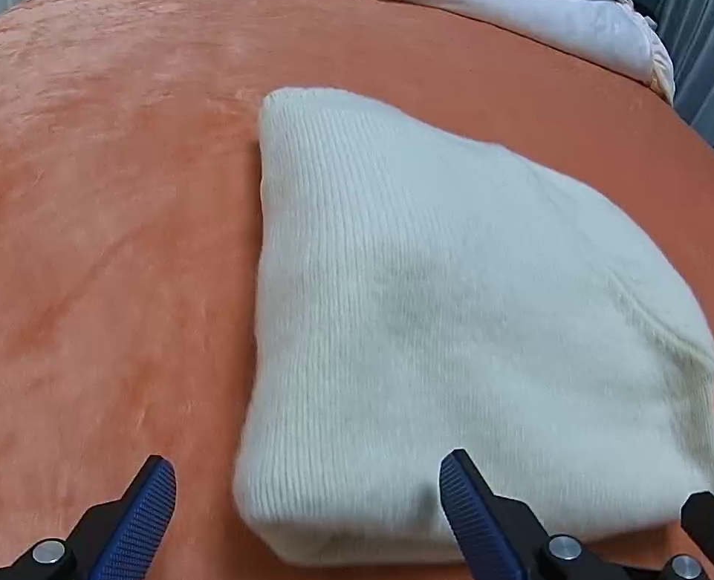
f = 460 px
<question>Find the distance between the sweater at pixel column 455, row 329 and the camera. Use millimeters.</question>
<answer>About 168 millimeters from the camera.</answer>
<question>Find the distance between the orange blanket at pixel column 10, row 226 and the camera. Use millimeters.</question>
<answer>About 215 millimeters from the camera.</answer>
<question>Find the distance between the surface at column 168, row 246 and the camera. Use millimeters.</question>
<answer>About 236 millimeters from the camera.</answer>
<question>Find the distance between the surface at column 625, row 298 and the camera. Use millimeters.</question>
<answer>About 210 millimeters from the camera.</answer>
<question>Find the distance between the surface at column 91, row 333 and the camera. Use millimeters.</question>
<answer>About 187 millimeters from the camera.</answer>
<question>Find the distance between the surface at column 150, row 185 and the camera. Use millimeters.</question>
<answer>About 266 millimeters from the camera.</answer>
